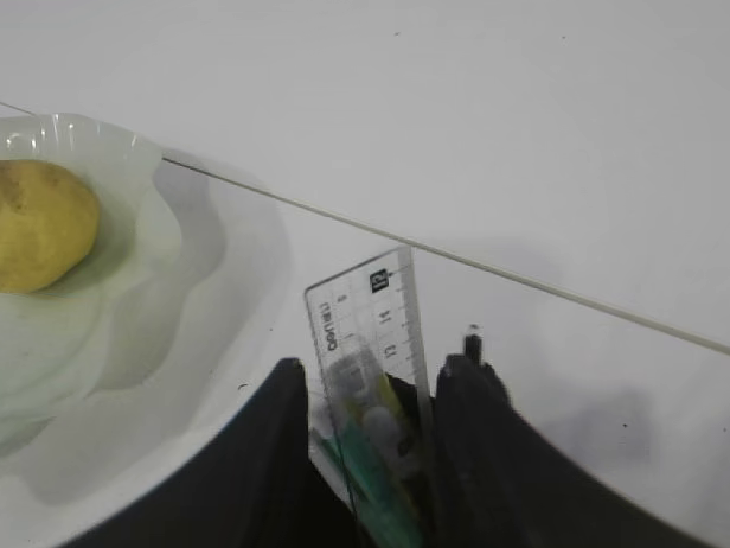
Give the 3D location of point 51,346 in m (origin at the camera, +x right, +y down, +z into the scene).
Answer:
(-0.165, 0.038, 0.312)

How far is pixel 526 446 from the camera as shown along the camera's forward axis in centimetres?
8.4

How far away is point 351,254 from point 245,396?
3.58 inches

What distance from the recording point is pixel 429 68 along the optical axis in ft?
1.28

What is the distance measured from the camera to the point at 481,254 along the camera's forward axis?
298 mm

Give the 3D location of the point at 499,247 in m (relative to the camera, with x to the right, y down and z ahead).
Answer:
(0.069, -0.014, 0.299)

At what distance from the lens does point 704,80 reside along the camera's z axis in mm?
336

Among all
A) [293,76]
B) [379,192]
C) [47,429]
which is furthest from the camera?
[293,76]

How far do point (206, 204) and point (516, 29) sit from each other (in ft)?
0.79

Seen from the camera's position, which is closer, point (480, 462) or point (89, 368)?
point (480, 462)

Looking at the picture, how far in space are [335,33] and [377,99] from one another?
0.284 feet

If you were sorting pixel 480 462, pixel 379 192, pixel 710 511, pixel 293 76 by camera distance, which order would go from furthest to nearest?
pixel 293 76
pixel 379 192
pixel 710 511
pixel 480 462

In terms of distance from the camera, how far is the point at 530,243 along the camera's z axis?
296 mm

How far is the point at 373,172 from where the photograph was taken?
0.34 m

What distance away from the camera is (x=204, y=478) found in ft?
0.25

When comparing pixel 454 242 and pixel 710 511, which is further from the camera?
pixel 454 242

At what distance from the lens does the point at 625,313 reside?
0.27 m

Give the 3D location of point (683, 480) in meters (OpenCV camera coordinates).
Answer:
(0.121, 0.078, 0.224)

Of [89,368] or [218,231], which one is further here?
[218,231]

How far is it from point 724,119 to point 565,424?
201mm

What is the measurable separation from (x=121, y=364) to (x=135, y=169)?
0.10m

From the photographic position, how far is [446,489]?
107mm

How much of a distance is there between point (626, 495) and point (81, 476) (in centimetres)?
23.3
